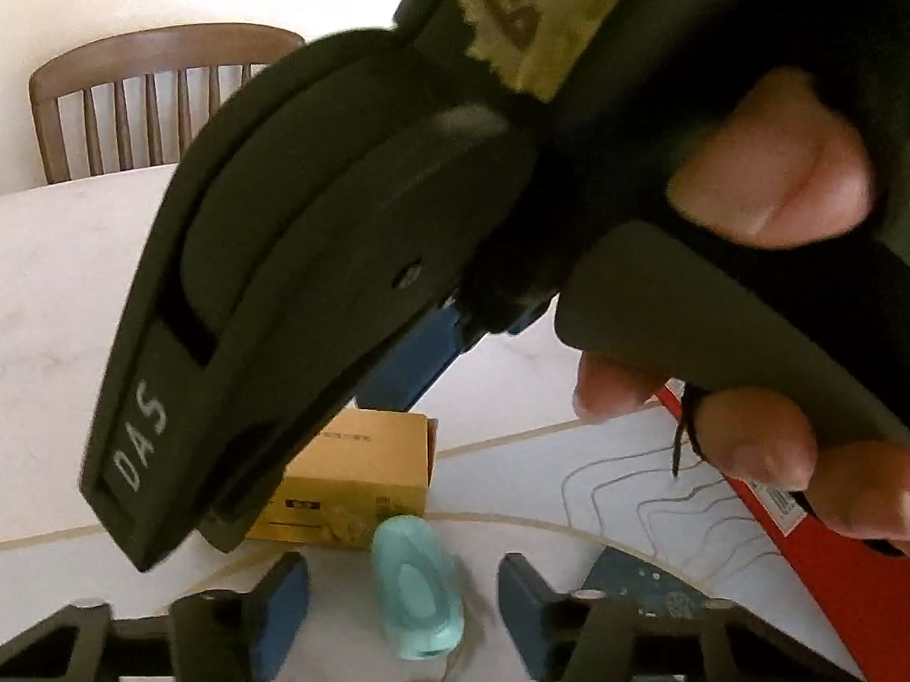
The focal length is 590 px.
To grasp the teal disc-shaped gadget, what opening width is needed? roughly 2.0 cm
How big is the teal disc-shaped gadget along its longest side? roughly 3.8 cm
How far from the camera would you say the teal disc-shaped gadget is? roughly 14.4 cm
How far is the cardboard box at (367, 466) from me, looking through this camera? roughly 16.4 cm
